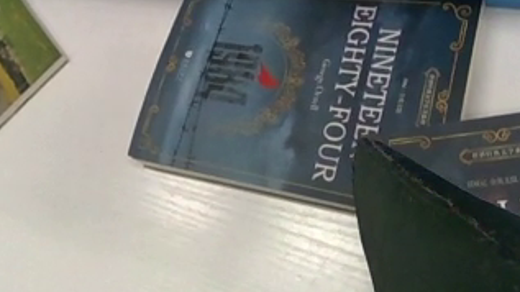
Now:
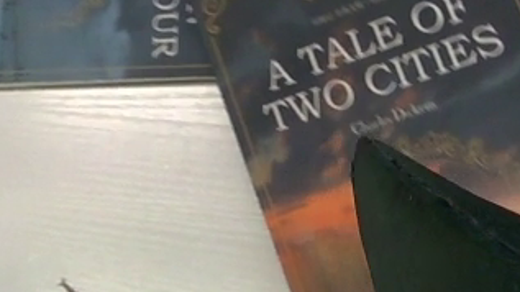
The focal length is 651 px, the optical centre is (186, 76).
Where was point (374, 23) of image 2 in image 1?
out of view
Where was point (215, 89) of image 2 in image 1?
[356, 220]
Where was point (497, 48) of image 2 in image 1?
out of view
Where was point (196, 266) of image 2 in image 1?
out of view
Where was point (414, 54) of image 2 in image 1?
out of view
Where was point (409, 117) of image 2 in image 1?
out of view
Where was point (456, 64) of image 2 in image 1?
out of view
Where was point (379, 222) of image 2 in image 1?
on the gripper
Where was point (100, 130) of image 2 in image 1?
[246, 230]
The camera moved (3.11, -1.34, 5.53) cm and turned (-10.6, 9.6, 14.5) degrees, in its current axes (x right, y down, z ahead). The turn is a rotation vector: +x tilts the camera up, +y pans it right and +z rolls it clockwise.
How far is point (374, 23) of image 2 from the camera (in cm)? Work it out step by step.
In image 1: out of view, so can't triangulate
Depth ≈ 29.8 cm
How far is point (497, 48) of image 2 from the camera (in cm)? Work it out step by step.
In image 1: out of view, so can't triangulate
Depth ≈ 28.0 cm
